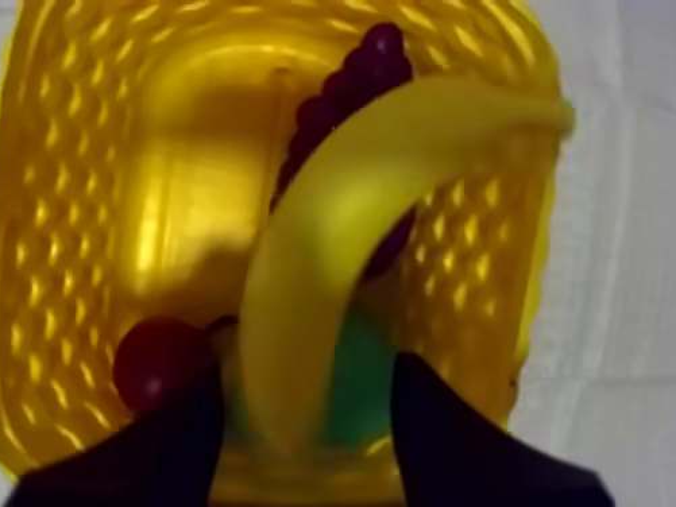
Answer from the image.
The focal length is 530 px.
Verify: the spot seen at 159,360 has smaller depth from the camera than the spot at 575,77. Answer yes or no. yes
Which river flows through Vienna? The Danube flows through Vienna.
Need depth of the spot at 178,228 from the camera. Round it. 25cm or so.
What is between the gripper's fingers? The lower end of a yellow banana
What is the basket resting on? A whitish cloth-like surface
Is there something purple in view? Yes, a purple bunch of grapes
Looking at this photo, what's the depth of the spot at 42,202? Round it. Close to 17cm.
Taking 6.8cm as the threshold, is the spot at 0,336 beyond it from the camera? Answer yes or no. yes
